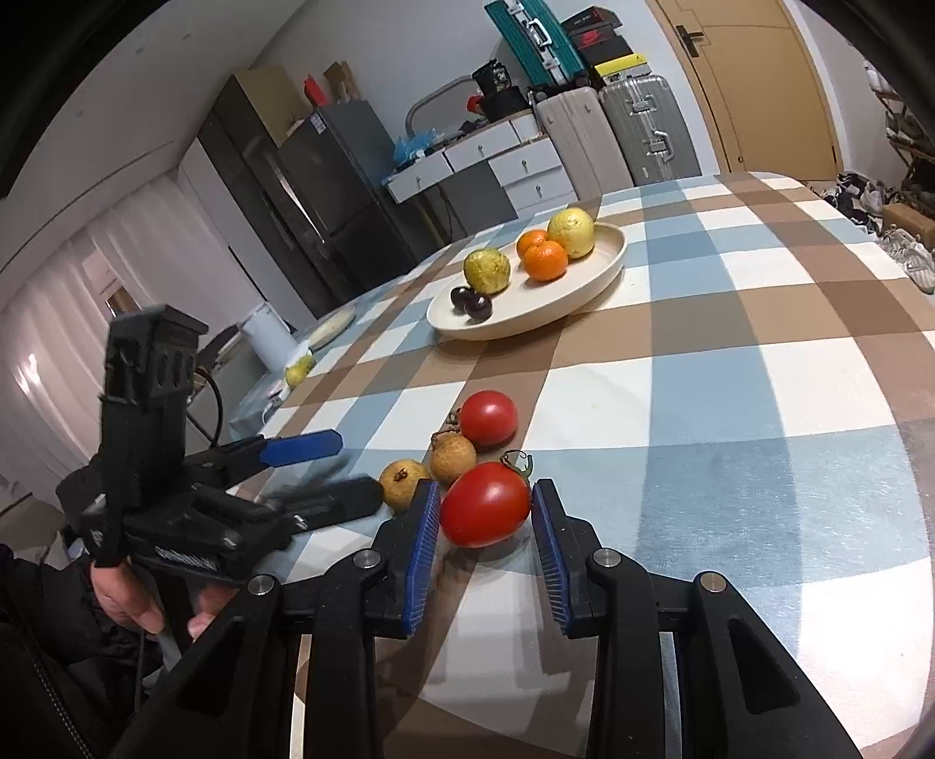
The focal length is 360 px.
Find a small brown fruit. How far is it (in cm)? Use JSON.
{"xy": [401, 478], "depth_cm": 17.8}
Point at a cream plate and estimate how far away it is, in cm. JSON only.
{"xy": [511, 320], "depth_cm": 23.9}
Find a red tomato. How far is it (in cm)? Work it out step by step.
Position in the image: (485, 504)
Endpoints: (455, 480), (512, 532)
Apparent span = √((512 - 455)² + (532 - 480)²) = 77 px
Real span ≈ 2.7 cm
Distance from the camera = focal length · real span / apparent span = 360 · 2.7 / 77 = 12.6 cm
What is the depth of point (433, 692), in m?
0.106
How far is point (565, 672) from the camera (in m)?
0.095
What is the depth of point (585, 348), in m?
0.224
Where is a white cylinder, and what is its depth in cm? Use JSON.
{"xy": [267, 333], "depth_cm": 102.7}
